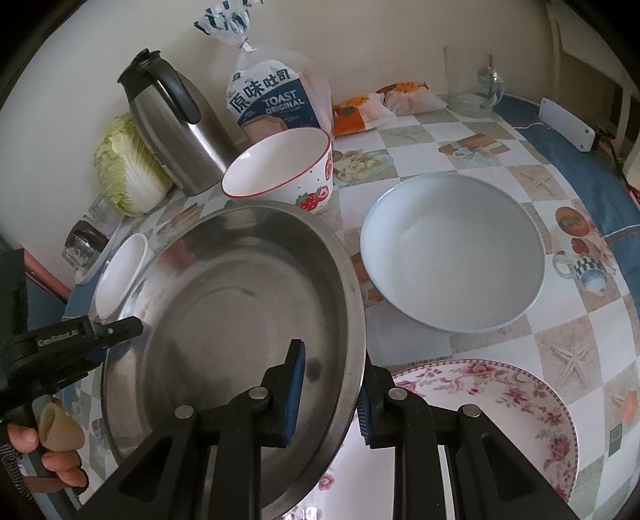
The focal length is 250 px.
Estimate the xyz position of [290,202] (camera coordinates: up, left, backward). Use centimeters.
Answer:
(6.7, 2.9, -19.8)

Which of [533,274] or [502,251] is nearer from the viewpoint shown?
[533,274]

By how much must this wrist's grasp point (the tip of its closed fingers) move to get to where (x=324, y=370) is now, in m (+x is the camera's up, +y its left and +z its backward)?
(-0.014, 0.001, -0.005)

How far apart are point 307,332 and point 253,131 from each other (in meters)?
0.301

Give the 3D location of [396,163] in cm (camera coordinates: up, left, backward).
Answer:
(13.5, -8.2, -24.8)

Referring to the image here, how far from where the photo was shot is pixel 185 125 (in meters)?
0.269

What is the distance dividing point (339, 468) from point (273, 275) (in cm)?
14.0

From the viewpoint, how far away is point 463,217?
0.492 feet

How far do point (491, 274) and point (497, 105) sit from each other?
39.5 cm

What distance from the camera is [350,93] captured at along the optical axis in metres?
0.359

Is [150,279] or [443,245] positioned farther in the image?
[150,279]

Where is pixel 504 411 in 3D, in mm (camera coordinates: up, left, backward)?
(-78, -108, -103)

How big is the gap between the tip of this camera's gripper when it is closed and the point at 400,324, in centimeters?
6.1

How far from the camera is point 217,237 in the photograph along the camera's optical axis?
7.78 inches

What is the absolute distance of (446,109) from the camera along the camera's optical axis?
0.293 meters

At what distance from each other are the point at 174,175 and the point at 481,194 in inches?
16.66

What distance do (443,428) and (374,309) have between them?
0.370 ft

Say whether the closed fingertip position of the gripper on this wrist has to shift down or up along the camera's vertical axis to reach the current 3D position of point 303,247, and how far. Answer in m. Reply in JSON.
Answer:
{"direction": "up", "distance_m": 0.059}

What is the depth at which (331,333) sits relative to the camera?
14.1 cm

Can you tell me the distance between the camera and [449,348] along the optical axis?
143 mm

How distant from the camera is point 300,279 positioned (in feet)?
0.547

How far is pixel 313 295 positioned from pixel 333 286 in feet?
0.072

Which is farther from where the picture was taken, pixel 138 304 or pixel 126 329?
pixel 138 304

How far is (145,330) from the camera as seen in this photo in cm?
19.0

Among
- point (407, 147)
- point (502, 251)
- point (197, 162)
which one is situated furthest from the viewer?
point (197, 162)

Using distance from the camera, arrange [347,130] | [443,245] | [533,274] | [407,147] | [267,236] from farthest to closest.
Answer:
[347,130] → [407,147] → [267,236] → [443,245] → [533,274]

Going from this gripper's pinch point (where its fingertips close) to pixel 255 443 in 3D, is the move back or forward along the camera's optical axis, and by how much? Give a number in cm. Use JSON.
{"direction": "back", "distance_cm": 7.0}
